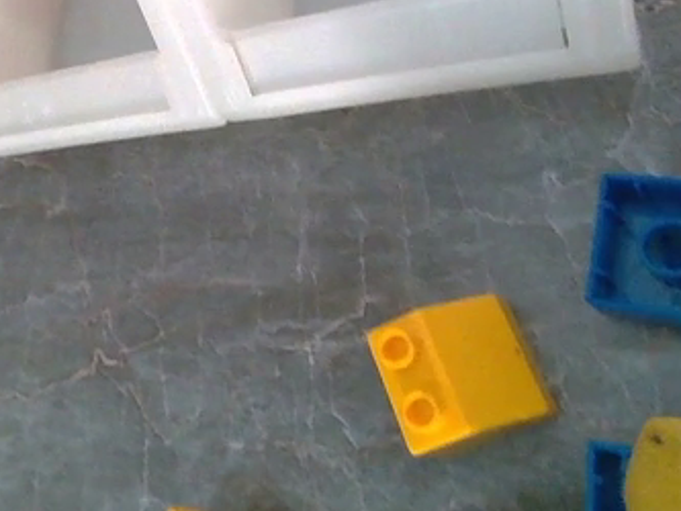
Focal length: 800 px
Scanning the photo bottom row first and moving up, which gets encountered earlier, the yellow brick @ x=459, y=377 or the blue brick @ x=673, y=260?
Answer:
the yellow brick
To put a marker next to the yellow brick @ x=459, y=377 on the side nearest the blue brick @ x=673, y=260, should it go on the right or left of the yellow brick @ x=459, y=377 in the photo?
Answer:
right
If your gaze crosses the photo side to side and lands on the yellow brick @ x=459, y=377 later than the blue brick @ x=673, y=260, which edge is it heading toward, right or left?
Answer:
left
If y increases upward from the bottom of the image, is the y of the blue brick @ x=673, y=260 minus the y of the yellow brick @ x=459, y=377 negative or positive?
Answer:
positive
